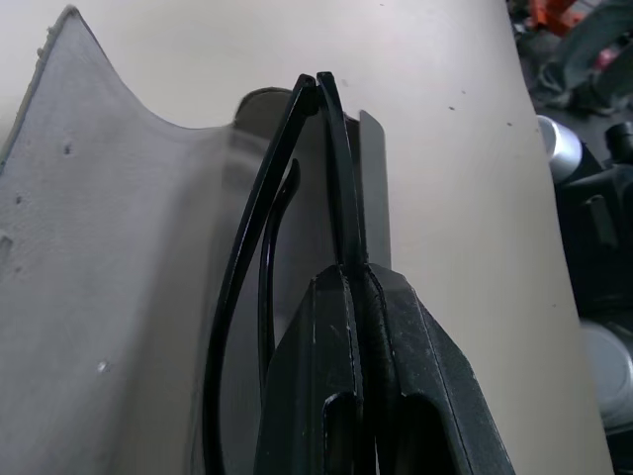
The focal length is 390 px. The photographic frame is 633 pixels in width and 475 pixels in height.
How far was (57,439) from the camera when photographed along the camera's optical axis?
92 mm

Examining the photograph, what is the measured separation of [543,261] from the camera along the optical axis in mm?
174

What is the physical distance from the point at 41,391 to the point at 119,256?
3.9 cm

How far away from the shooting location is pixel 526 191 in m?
0.190

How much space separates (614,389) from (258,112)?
316 mm

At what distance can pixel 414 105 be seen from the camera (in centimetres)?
18.7

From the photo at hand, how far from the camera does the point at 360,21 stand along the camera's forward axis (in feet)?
0.662

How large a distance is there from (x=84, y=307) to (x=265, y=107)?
0.096 meters

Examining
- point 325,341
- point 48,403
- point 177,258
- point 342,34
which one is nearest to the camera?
point 325,341

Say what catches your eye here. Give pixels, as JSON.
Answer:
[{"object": "folded black glasses", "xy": [298, 198]}]

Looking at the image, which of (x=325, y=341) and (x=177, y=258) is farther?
(x=177, y=258)

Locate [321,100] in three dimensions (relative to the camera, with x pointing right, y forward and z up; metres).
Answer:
(0.001, 0.111, 0.040)

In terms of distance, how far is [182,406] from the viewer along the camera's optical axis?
4.05 inches

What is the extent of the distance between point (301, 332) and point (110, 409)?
0.064 m

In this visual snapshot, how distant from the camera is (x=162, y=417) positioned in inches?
3.95

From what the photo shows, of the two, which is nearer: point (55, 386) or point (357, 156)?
point (55, 386)

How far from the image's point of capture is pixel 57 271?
10.6 cm

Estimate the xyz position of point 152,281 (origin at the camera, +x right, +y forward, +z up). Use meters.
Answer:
(-0.048, 0.114, -0.012)
